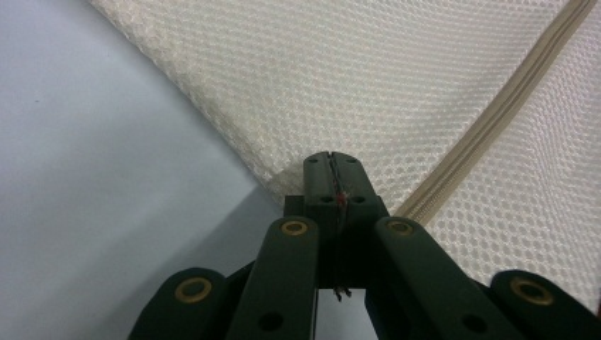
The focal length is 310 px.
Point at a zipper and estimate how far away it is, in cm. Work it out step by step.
Position in the image: (498, 115)
Edges: (491, 103), (511, 120)
Span in pixels = sqrt((511 - 491)^2 + (120 - 103)^2) = 26 px
Actual span: about 1.2 cm
Depth = focal length * actual span / span in pixels = 310 * 1.2 / 26 = 14.3 cm
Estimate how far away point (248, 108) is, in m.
0.116
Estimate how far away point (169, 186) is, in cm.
10.3
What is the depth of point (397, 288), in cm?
5.9
